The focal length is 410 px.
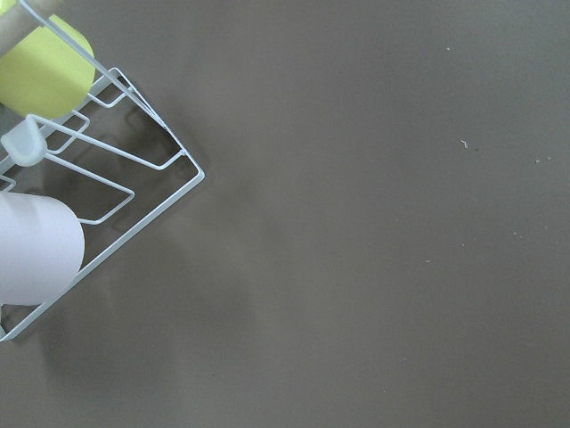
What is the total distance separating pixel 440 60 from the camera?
363 millimetres

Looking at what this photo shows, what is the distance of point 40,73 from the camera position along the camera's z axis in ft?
0.869

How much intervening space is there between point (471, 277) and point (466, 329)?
0.041m

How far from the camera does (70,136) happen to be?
0.386 metres

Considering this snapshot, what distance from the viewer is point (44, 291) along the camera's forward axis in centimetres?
26.4

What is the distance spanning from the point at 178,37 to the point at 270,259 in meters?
0.227

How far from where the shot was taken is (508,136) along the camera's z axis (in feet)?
1.141

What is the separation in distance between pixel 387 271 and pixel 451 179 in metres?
0.094

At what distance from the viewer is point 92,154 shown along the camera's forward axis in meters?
0.381

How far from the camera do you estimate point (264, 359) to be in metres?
0.342

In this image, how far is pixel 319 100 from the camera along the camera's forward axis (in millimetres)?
368

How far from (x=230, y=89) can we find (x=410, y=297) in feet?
0.787

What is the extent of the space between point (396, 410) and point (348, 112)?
249 millimetres

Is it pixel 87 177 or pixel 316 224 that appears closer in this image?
pixel 316 224

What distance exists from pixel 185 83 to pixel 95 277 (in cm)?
19.3

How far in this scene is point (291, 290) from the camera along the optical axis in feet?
1.140

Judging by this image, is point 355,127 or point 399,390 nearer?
point 399,390

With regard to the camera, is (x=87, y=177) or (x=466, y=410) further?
(x=87, y=177)

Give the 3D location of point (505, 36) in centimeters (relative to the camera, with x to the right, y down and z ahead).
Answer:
(19.2, -15.7, 36.0)

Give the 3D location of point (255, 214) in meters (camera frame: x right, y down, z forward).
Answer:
(-0.026, -0.002, 0.359)

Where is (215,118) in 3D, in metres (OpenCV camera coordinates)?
(-0.064, -0.089, 0.375)
